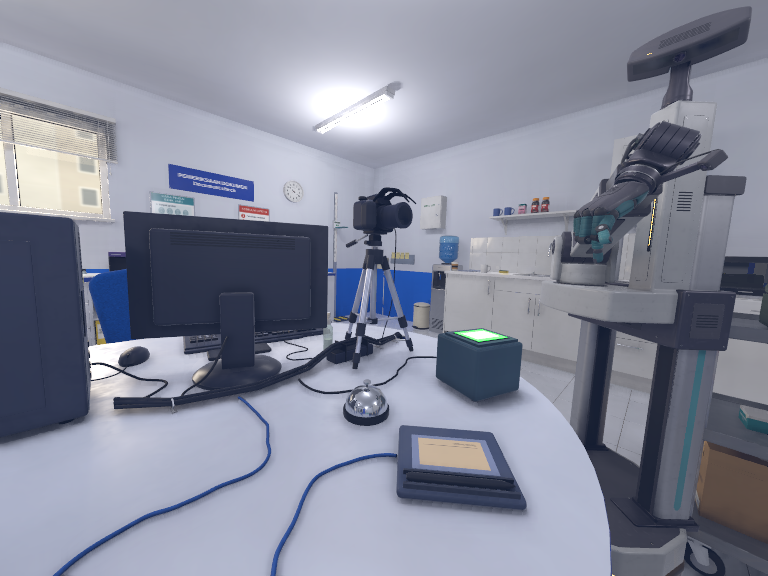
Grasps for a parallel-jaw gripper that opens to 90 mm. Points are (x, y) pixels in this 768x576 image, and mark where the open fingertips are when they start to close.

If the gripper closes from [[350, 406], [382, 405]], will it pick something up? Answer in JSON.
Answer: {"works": false, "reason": "slips"}

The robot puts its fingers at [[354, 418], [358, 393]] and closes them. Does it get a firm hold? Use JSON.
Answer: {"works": true}

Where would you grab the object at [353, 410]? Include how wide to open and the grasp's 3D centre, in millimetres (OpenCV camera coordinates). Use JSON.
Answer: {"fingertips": [[341, 406], [390, 405]], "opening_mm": 90, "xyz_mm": [-32, 216, 517]}

